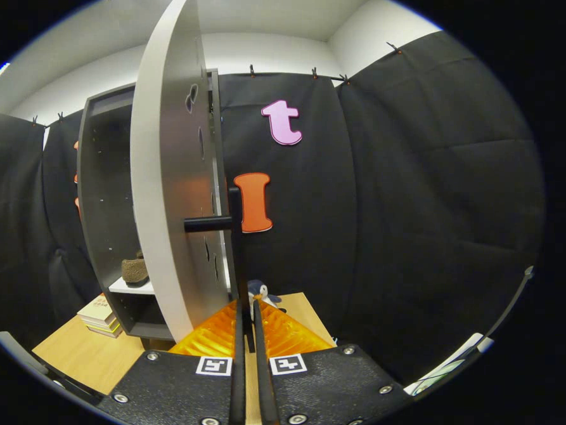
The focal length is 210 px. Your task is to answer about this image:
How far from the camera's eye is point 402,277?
2.893 ft

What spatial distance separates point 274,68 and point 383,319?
69.66 inches

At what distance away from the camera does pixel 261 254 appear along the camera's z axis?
1.009m

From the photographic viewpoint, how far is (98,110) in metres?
0.306

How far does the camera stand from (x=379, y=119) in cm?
87.0

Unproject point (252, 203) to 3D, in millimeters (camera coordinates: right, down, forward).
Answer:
(-142, -50, 971)

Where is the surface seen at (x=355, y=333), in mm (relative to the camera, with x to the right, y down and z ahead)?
(525, 890, 1088)

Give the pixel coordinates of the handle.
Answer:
(209, 223)

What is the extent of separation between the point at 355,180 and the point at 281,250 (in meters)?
0.573

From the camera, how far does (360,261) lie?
108.2 cm

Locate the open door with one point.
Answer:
[168,169]

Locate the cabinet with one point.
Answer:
(104, 188)

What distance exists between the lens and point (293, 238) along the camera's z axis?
1.025 m

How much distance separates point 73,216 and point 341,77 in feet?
5.860

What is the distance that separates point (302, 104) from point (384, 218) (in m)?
0.783

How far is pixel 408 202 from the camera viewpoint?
84.3 cm

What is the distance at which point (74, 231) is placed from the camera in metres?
0.678
